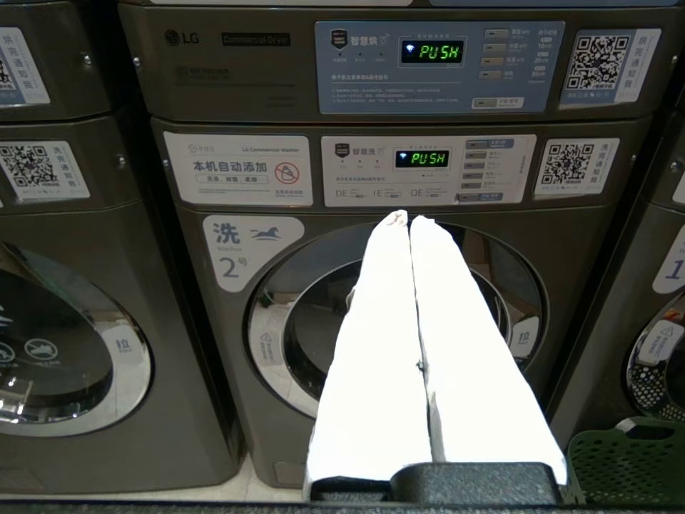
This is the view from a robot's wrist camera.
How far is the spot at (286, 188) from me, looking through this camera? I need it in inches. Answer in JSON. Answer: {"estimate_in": 25.6}
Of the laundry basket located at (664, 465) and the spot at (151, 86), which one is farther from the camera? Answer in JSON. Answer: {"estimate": "laundry basket located at (664, 465)"}
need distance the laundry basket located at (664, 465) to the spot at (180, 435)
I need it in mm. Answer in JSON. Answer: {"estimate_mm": 1095}
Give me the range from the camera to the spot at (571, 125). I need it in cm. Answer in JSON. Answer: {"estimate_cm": 59.2}
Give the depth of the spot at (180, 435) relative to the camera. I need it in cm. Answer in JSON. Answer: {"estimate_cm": 106.7}
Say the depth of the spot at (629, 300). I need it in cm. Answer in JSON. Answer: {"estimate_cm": 77.7}
